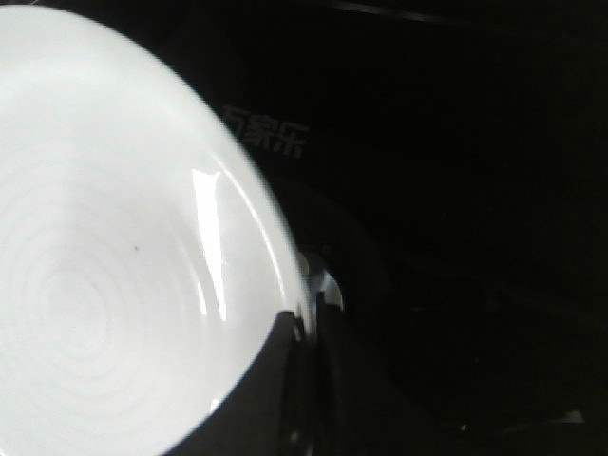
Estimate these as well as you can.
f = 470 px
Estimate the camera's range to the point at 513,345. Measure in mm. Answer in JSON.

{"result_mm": 171}

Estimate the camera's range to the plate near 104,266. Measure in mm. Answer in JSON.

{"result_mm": 132}

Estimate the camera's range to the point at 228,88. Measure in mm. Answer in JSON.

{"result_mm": 222}

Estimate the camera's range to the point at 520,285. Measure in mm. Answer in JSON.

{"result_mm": 174}

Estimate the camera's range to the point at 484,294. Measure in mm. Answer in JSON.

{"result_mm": 177}

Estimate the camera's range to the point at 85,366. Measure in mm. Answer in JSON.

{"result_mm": 135}

